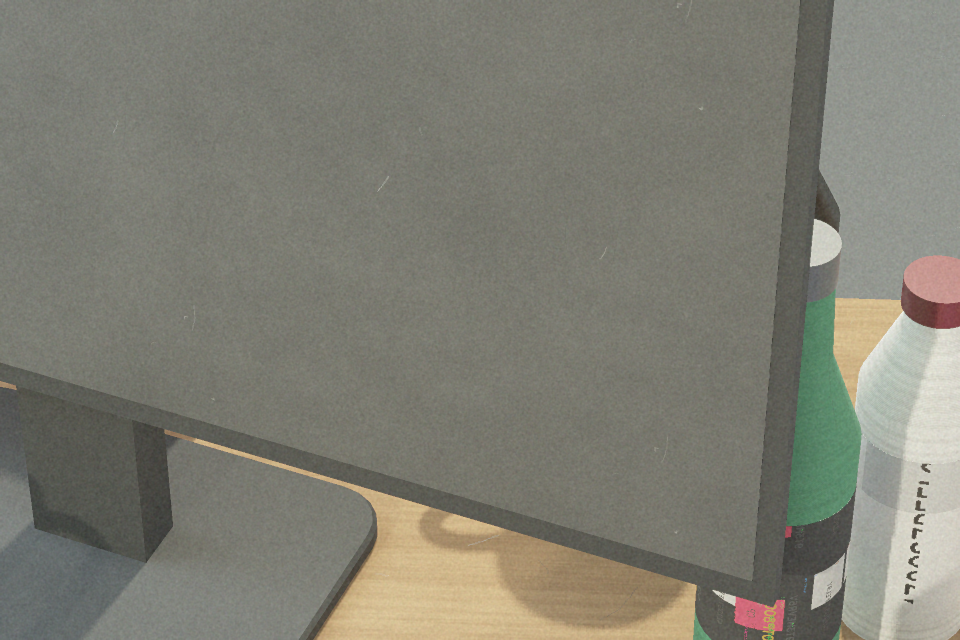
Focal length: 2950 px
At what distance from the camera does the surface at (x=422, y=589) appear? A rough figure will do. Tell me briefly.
Looks like 127 centimetres.
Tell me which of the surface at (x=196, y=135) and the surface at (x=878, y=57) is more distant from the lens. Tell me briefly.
The more distant is the surface at (x=878, y=57).
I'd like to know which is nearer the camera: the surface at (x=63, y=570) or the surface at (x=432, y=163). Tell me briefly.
The surface at (x=432, y=163) is nearer.
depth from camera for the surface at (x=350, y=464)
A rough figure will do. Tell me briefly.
The depth is 117 centimetres.
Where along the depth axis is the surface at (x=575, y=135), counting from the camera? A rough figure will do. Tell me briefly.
Roughly 102 centimetres.
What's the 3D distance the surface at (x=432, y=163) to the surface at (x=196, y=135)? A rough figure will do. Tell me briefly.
I get 10 centimetres.
